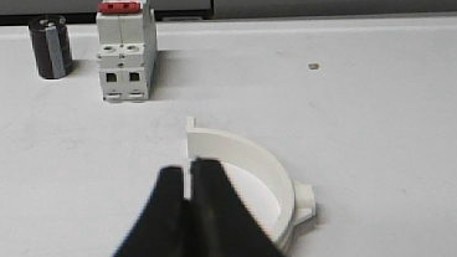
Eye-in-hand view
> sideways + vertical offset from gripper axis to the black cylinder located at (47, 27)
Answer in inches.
Left 4.5 in and down 3.5 in
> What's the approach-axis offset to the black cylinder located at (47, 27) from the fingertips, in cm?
About 36.2 cm
